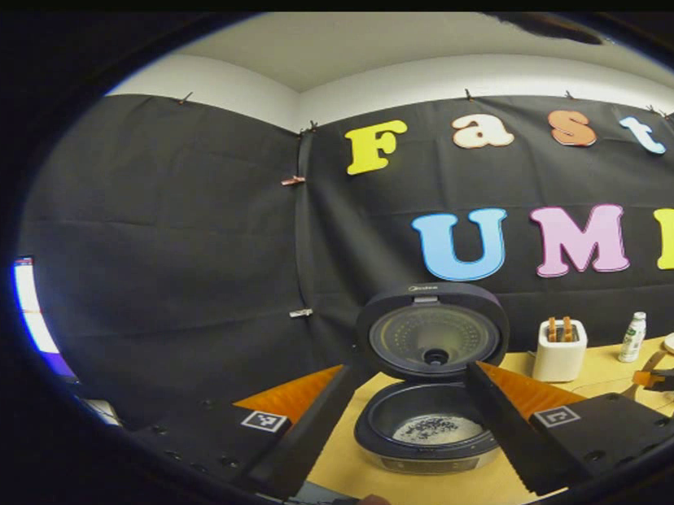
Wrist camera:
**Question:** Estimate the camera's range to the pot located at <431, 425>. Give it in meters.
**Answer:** From where the picture was taken, the pot located at <431, 425> is about 0.36 meters away.

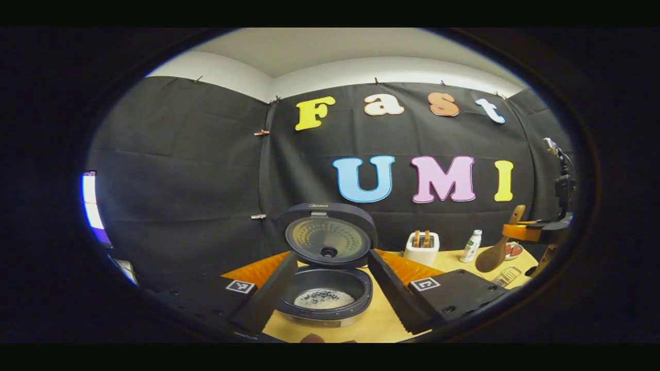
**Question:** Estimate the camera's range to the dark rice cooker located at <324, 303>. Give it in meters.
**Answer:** From where the picture was taken, the dark rice cooker located at <324, 303> is about 0.34 meters away.

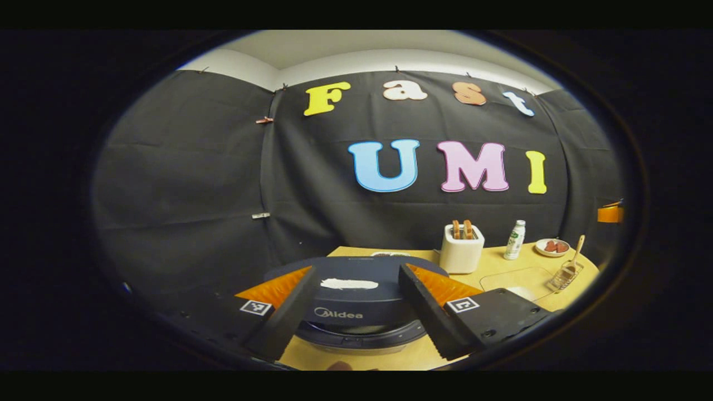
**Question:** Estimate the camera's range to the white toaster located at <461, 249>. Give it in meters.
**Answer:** From where the picture was taken, the white toaster located at <461, 249> is about 0.47 meters away.

